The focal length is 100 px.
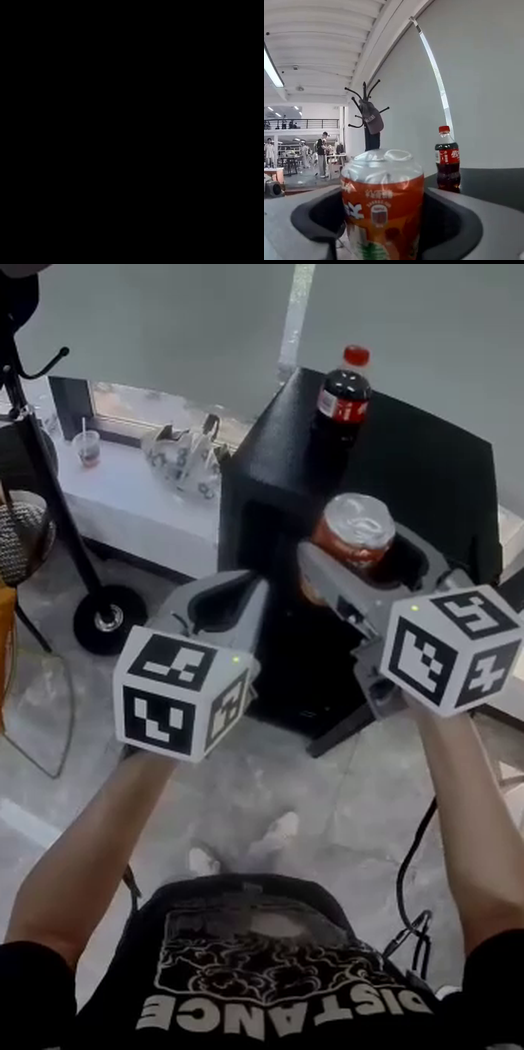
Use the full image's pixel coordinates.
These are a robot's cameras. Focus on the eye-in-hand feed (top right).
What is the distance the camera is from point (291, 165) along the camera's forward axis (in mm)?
2843

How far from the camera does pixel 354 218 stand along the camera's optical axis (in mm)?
56

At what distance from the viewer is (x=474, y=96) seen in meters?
0.548

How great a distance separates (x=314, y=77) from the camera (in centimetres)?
195.7

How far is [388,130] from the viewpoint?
1.435 meters

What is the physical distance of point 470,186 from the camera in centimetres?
21.9

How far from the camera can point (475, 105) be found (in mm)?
549

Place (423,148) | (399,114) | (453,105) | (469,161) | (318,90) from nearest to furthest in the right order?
1. (469,161)
2. (453,105)
3. (423,148)
4. (399,114)
5. (318,90)

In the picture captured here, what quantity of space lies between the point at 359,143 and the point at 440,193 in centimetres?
225.9

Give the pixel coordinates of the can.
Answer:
(383, 215)

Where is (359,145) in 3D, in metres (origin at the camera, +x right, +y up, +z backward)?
(-0.758, -0.337, -2.168)

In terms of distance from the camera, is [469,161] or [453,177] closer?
[453,177]

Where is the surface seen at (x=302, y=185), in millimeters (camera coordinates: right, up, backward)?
(-2581, -1566, -2019)

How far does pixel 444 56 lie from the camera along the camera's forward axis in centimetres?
69.6

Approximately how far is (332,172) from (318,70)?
9.685 feet

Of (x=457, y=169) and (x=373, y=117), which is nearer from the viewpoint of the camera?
(x=457, y=169)

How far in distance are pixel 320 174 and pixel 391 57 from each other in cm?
378.1

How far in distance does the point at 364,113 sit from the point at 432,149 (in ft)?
1.961
